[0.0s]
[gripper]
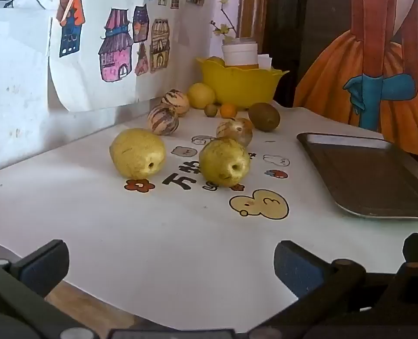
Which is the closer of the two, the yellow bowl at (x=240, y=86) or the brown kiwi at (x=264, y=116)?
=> the brown kiwi
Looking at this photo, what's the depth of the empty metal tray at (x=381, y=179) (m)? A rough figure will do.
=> ~0.43 m
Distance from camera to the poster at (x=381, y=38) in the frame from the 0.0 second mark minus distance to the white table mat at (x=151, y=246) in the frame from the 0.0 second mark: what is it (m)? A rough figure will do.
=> ~0.63 m
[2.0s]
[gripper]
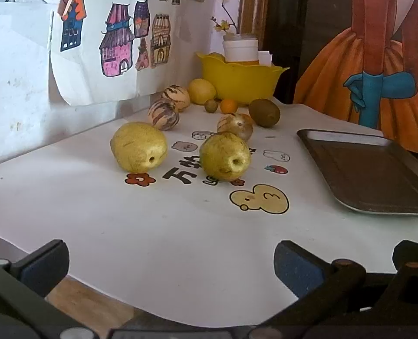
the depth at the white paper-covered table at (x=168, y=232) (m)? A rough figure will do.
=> ~0.25 m
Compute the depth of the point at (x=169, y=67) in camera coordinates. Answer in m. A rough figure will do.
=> ~0.62 m
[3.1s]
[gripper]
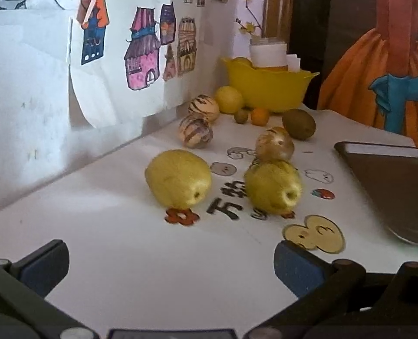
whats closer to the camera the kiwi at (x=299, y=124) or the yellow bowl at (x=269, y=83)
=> the kiwi
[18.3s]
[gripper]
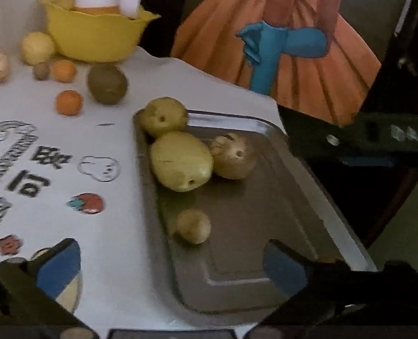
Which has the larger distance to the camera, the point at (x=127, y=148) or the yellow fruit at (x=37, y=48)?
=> the yellow fruit at (x=37, y=48)
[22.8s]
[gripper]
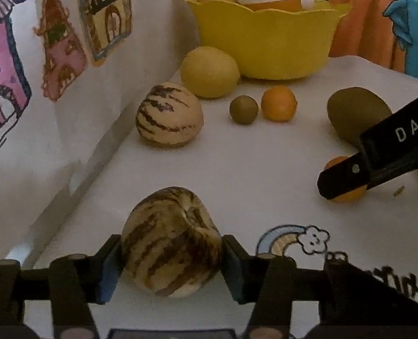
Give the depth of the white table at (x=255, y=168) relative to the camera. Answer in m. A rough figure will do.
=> ~0.24 m
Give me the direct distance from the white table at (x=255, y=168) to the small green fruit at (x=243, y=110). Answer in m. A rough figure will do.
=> ~0.07 m
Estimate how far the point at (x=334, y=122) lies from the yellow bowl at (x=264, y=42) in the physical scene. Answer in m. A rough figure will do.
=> ~0.12 m
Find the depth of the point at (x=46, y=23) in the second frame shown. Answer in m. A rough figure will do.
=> ~0.30 m
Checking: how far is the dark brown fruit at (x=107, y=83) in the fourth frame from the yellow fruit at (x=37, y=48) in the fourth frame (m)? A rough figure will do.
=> ~0.16 m
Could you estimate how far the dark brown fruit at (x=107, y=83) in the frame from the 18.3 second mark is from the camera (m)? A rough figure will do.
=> ~0.38 m
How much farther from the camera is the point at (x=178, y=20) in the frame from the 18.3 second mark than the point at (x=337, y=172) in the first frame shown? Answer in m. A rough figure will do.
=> 0.37 m
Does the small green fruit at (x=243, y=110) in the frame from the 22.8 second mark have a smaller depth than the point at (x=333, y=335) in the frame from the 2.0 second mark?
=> no
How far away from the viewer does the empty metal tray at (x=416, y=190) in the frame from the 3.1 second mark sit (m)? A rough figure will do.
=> ~0.39 m
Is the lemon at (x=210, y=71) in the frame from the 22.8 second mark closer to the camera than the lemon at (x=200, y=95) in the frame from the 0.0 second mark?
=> yes
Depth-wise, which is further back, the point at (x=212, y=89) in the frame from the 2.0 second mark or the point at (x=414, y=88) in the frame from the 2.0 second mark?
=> the point at (x=414, y=88) in the frame from the 2.0 second mark
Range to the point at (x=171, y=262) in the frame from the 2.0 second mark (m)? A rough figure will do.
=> ~0.22 m
